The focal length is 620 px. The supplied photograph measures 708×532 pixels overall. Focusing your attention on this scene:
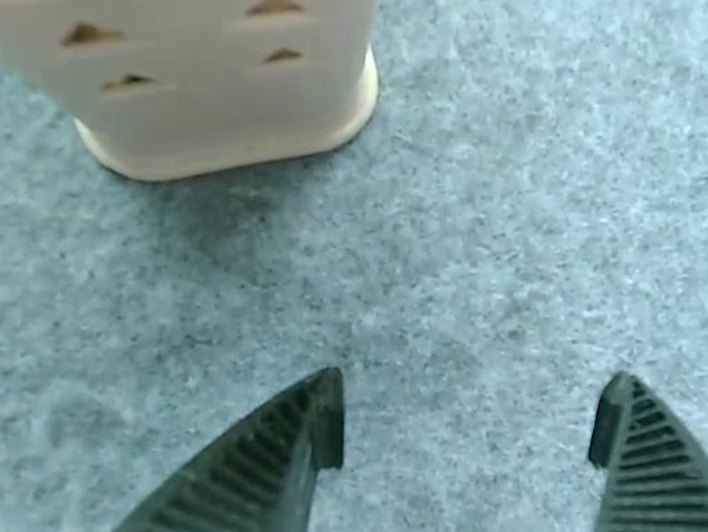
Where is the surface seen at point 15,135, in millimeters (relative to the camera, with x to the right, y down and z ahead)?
(-80, -31, 151)

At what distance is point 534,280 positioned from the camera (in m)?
0.154

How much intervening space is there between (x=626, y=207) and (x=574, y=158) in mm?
19

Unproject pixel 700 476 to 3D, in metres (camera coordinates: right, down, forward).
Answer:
(0.051, 0.031, 0.088)

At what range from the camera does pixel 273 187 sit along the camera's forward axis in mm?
153

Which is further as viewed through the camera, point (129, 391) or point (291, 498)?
point (129, 391)

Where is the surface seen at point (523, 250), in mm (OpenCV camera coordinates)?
(43, -4, 154)

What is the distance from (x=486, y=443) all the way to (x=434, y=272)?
1.72 inches

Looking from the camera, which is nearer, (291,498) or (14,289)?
(291,498)

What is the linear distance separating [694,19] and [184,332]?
15.7cm

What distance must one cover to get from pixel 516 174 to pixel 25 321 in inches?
4.83

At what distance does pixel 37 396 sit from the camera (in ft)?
0.477

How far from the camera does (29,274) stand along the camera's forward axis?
0.486 ft

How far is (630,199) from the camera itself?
0.157 m

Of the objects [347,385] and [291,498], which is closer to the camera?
[291,498]

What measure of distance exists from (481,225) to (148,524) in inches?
4.05

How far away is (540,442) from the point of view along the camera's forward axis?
0.150 meters

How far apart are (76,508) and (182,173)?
0.080 metres

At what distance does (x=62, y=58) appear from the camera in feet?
0.318

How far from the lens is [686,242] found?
15.7 centimetres

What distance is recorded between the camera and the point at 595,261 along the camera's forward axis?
0.508 feet
